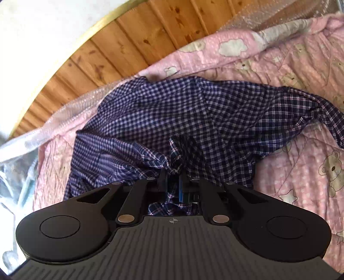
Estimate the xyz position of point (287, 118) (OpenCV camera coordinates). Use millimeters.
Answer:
(182, -33, 212)

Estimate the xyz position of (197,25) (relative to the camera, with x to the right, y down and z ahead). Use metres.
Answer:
(0.061, -0.308, 0.355)

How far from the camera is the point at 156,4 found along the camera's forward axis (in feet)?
0.969

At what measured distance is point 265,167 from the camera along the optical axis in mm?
206

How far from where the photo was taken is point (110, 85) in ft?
1.541

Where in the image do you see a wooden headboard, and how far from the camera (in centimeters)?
(120,43), 37.1 centimeters

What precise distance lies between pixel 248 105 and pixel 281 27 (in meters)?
0.279

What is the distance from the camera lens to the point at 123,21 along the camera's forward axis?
0.321 metres

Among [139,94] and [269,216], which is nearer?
[269,216]

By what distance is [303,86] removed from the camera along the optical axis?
227 mm

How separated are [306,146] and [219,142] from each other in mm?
144

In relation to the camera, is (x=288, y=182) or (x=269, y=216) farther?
(x=288, y=182)

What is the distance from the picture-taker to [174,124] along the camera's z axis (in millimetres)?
295

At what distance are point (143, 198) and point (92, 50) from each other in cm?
46.9

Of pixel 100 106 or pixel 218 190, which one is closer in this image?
pixel 218 190

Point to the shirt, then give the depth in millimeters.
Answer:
(193, 112), 291 millimeters

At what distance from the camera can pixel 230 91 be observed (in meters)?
0.271

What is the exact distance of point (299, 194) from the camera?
6.28 inches

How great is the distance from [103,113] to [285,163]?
1.504 feet
